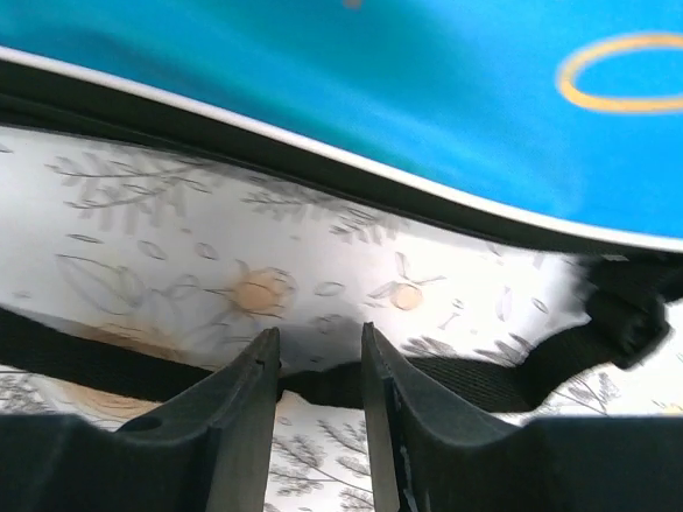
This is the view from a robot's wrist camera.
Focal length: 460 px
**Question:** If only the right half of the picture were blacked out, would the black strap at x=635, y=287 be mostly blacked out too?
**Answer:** yes

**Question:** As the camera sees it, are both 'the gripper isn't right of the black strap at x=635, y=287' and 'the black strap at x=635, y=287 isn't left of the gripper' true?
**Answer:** yes

